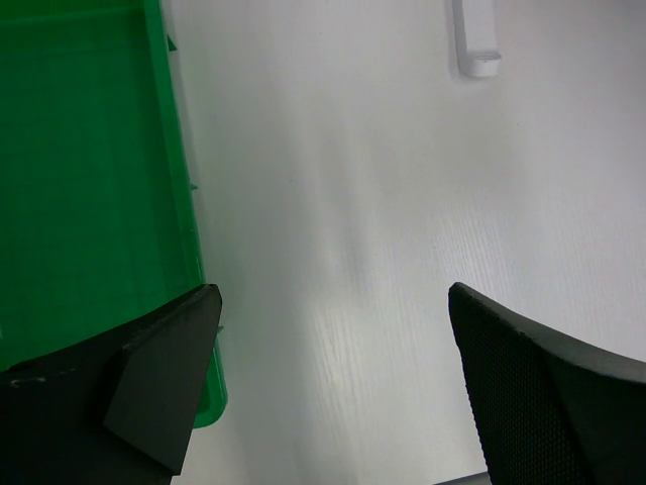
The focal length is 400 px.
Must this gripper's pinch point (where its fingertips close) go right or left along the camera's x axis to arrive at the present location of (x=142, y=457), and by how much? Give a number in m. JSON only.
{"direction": "left", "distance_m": 0.045}

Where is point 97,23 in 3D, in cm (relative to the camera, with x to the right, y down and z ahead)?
(-20.3, -19.2, 34.2)

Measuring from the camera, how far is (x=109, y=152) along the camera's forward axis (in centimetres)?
34.3

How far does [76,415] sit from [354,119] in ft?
1.090

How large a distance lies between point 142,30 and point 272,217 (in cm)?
20.0

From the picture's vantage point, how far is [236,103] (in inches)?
13.93

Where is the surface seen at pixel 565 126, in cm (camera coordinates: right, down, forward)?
(22.8, -11.2, 37.4)

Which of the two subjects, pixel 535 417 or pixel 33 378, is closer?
pixel 33 378

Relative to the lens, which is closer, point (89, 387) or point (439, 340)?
point (89, 387)

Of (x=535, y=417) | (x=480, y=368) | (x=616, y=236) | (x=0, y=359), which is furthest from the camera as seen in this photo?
(x=616, y=236)

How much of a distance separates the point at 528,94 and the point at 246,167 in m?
0.275

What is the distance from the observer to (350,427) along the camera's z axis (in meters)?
0.358

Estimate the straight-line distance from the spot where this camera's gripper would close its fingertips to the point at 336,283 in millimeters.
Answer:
210

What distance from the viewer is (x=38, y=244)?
33.8 cm

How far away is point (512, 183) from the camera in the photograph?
0.370m

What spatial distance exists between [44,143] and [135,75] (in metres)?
0.099

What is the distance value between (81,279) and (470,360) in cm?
33.9

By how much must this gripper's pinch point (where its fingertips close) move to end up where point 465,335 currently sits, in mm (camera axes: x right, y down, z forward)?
(45, 12, -19)

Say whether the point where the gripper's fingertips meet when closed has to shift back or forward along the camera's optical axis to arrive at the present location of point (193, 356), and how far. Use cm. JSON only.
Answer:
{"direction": "back", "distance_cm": 2.6}

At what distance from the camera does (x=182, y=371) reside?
115 millimetres

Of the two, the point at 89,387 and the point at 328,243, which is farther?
the point at 328,243

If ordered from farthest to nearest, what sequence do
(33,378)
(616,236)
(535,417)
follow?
(616,236), (535,417), (33,378)

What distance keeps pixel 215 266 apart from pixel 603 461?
1.056ft

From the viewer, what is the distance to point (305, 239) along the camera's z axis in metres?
0.357

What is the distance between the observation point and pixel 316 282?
35.7 centimetres

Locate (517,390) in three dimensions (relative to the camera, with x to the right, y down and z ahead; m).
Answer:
(0.045, 0.035, 0.092)

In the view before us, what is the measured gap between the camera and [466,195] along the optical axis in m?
0.367
